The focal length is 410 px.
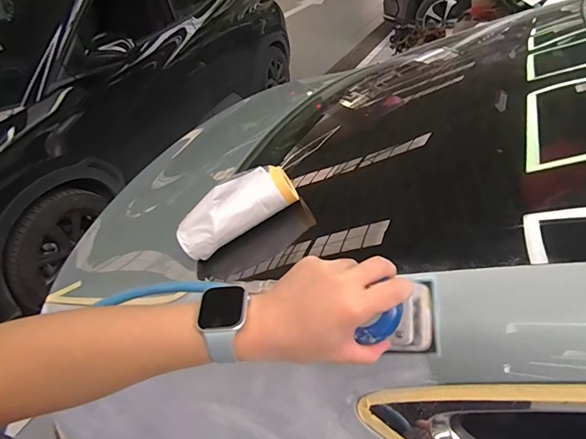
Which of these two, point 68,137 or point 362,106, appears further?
point 68,137

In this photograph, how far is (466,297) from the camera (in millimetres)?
401

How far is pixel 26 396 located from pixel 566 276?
1.534ft

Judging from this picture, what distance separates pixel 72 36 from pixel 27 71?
336 mm

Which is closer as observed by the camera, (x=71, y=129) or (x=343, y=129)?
(x=343, y=129)

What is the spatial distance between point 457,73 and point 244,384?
4.162 feet

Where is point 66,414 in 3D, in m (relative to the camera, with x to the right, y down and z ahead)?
(-0.321, 0.279, 0.613)

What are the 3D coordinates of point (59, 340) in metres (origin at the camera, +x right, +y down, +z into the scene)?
(-0.176, 0.092, 0.326)

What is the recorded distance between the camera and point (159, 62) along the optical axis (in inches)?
96.48

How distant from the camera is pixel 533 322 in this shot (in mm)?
368

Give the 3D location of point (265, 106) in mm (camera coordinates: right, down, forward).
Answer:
(-98, -418, 1516)

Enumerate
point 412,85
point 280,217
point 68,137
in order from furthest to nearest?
point 68,137
point 412,85
point 280,217

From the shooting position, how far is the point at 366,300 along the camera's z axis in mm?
336

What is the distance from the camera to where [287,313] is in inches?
13.69

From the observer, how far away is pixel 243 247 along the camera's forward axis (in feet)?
2.28

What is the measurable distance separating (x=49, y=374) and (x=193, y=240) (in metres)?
0.36

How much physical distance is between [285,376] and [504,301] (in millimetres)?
270

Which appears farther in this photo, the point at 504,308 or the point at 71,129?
the point at 71,129

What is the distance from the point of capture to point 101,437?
0.60 meters

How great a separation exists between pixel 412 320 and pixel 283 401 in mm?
201

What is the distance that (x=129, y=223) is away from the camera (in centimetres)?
97.5

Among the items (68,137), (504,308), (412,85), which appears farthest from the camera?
(68,137)

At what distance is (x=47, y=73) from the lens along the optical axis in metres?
1.95
